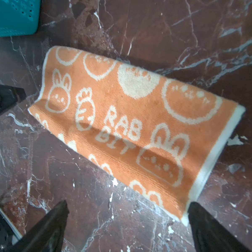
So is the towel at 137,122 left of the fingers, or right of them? right
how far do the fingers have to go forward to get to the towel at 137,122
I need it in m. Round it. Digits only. 0.08
